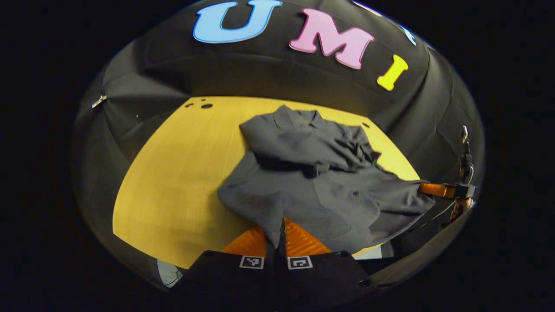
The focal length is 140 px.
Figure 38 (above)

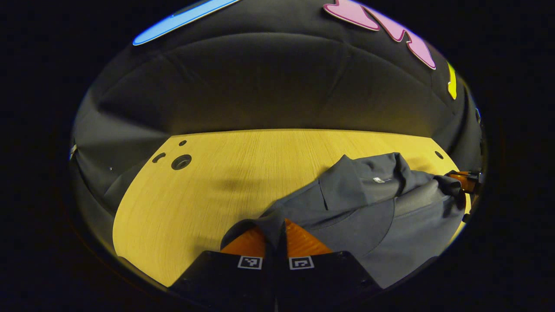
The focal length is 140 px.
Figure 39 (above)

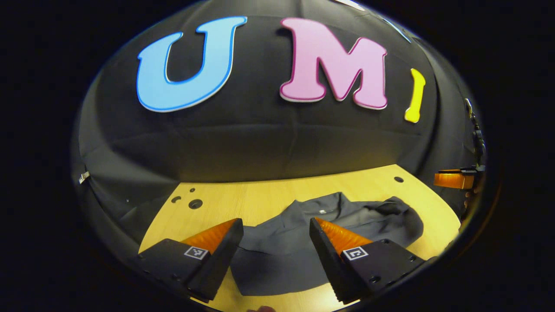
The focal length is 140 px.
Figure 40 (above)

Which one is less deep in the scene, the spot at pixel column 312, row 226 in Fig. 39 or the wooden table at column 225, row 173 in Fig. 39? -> the spot at pixel column 312, row 226 in Fig. 39
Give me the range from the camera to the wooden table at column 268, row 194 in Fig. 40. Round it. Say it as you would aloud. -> forty-five centimetres
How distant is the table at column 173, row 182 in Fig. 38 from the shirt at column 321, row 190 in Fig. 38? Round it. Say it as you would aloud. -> thirty-three centimetres
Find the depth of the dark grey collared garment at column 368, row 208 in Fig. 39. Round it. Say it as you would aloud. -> sixteen centimetres
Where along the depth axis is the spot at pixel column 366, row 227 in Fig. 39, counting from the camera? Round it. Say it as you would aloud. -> fourteen centimetres
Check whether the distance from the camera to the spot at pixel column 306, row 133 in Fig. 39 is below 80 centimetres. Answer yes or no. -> yes
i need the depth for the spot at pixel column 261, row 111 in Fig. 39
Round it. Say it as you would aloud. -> twenty-eight centimetres
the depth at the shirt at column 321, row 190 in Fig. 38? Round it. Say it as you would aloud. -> twenty-eight centimetres
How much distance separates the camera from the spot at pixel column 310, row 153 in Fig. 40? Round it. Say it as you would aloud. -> forty-four centimetres
